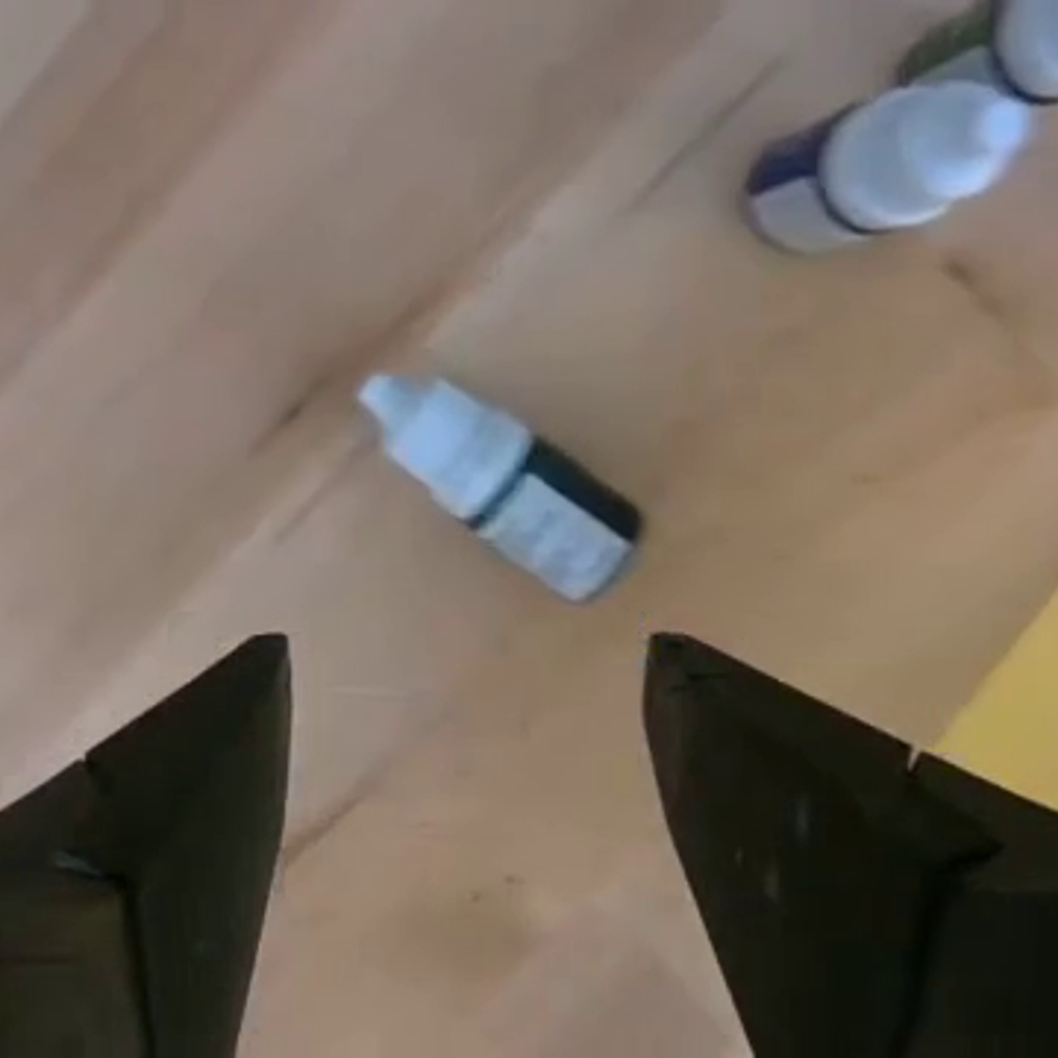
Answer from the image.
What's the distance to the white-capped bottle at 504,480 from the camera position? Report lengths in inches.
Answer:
In camera coordinates, the white-capped bottle at 504,480 has a depth of 5.7 inches.
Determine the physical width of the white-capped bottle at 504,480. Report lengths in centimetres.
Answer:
The white-capped bottle at 504,480 is approximately 1.7 centimetres in width.
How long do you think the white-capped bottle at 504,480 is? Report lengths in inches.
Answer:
The overall length of the white-capped bottle at 504,480 works out to 1.9 inches.
